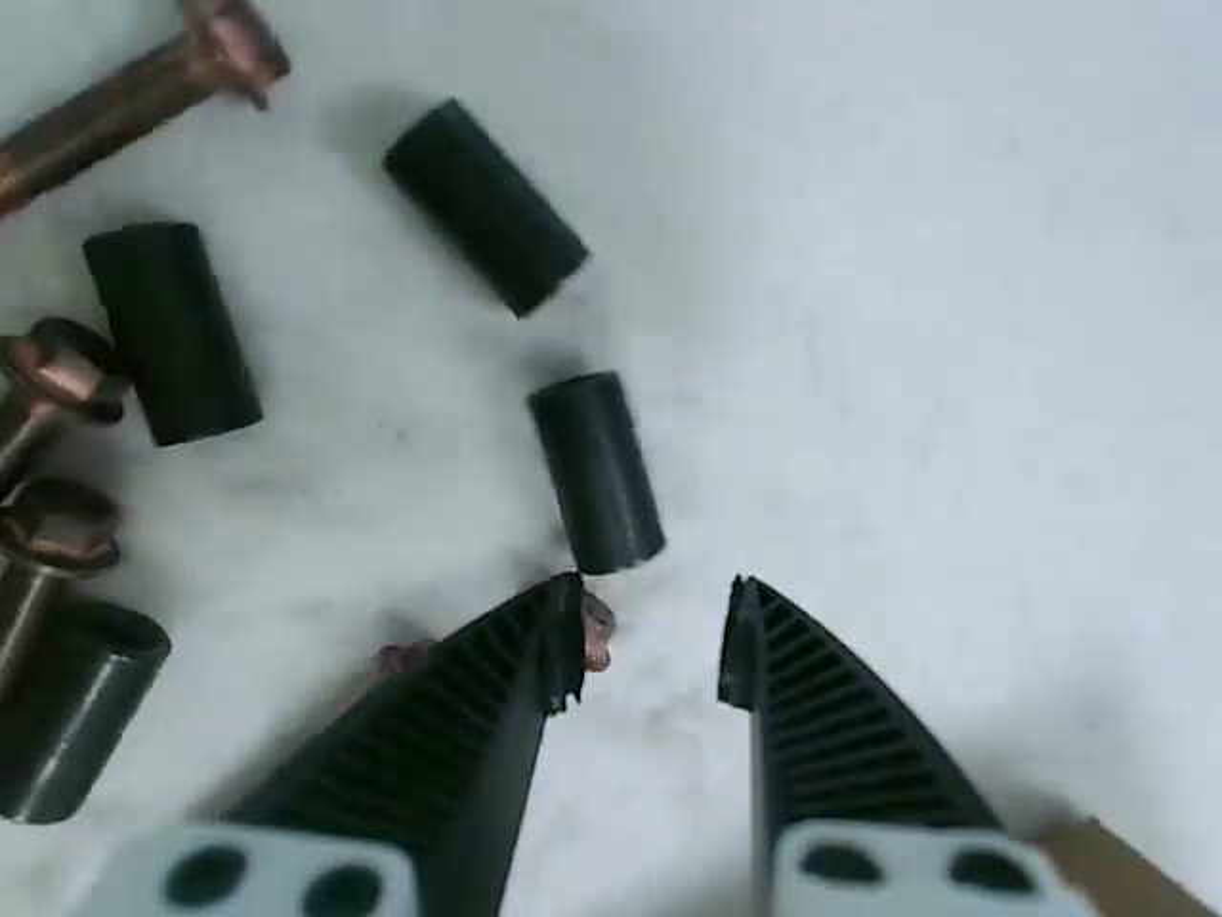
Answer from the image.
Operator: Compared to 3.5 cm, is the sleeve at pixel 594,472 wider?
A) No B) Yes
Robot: A
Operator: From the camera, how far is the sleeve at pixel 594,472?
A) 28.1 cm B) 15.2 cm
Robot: B
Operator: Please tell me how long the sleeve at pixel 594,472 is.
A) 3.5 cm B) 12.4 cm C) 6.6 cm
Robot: A
